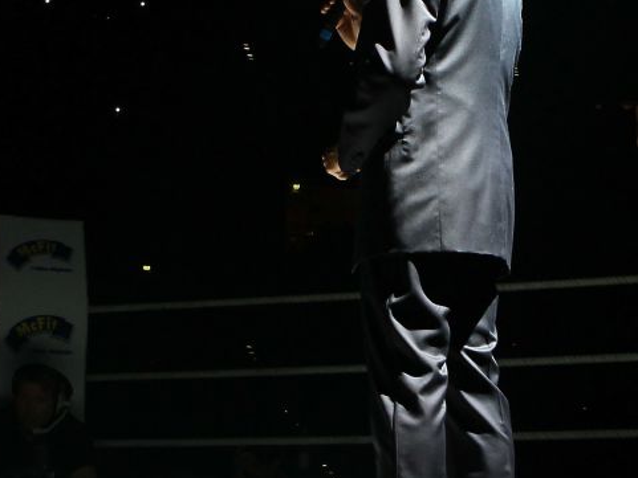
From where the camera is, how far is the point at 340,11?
3286 millimetres

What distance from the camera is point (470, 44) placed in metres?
2.65

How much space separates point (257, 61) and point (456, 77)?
3367 mm

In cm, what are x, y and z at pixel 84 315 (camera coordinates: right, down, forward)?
(-86, 28, 525)

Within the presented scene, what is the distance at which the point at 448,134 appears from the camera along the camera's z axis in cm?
258

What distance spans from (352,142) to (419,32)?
0.22 meters

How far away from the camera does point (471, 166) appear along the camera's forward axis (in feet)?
8.44

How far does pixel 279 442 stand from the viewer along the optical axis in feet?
16.7

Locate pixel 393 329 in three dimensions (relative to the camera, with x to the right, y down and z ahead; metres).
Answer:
(0.13, 0.15, 2.48)

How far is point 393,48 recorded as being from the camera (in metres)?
2.52

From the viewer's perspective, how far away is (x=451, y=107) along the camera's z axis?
2598 millimetres

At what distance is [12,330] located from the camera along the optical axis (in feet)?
16.7

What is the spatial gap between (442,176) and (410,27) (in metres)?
0.27

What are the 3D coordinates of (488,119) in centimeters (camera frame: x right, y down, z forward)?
(31, -22, 265)

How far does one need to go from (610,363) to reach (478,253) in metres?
2.38

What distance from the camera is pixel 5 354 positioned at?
505 centimetres
